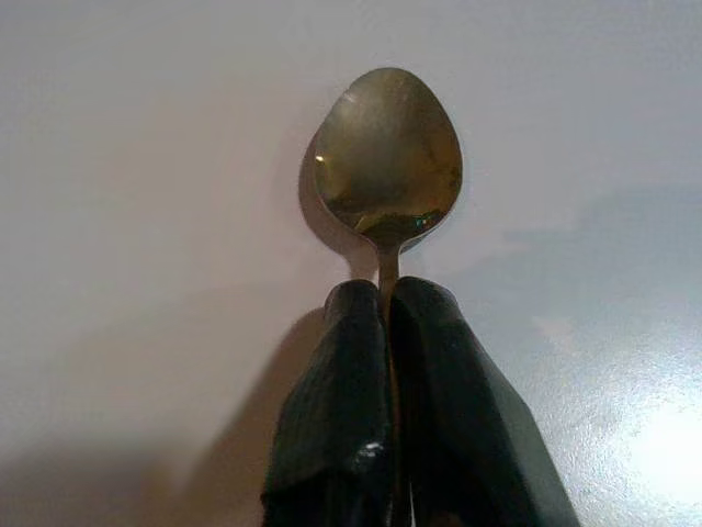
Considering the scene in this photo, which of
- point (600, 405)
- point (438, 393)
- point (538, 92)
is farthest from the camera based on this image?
point (538, 92)

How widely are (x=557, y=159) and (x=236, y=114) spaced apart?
3.75 inches

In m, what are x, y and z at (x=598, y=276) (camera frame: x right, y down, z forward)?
(0.062, 0.003, 0.115)

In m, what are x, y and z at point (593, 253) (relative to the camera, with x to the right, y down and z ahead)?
(0.062, -0.003, 0.117)

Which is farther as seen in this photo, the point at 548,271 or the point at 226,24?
the point at 226,24

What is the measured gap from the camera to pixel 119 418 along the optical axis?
10.9 cm

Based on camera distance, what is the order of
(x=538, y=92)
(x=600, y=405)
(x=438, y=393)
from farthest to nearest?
(x=538, y=92)
(x=600, y=405)
(x=438, y=393)

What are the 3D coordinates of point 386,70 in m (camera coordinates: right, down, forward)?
(0.008, -0.052, 0.120)

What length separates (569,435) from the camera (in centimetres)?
10.3

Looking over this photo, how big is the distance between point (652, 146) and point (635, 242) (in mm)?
31

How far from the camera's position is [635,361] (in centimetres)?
10.7

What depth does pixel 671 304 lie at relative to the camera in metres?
0.11

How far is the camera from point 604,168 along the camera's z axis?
125mm

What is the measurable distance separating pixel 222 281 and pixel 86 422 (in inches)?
1.84

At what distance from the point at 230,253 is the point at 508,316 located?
0.07 m

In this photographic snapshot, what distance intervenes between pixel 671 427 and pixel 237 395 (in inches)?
3.98

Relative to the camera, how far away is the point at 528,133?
13.0 cm

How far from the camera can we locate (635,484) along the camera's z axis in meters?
0.10

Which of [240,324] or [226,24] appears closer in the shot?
[240,324]

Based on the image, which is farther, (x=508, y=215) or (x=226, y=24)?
(x=226, y=24)

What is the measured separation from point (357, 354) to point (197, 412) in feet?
0.19

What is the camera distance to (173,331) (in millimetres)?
115

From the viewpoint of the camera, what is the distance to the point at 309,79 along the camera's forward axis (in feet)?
0.45
